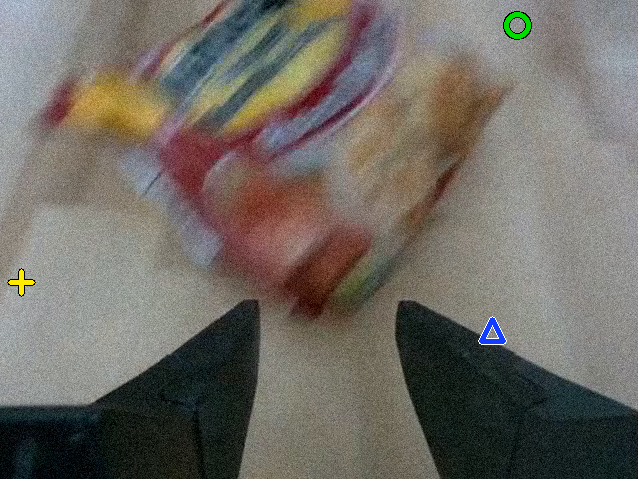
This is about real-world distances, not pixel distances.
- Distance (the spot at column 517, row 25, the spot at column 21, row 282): 237 millimeters
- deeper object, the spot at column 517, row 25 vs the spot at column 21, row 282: the spot at column 517, row 25
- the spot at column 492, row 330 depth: 136 millimeters
